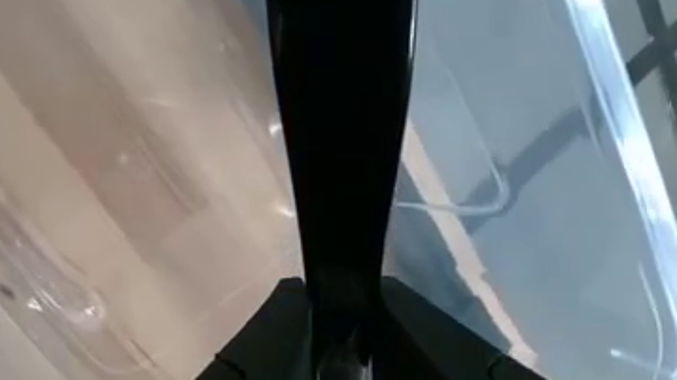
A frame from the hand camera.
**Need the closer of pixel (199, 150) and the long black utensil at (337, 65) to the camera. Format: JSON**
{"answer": "long black utensil at (337, 65)"}

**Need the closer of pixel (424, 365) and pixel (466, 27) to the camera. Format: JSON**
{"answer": "pixel (424, 365)"}

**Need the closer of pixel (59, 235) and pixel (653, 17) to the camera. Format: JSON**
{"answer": "pixel (59, 235)"}

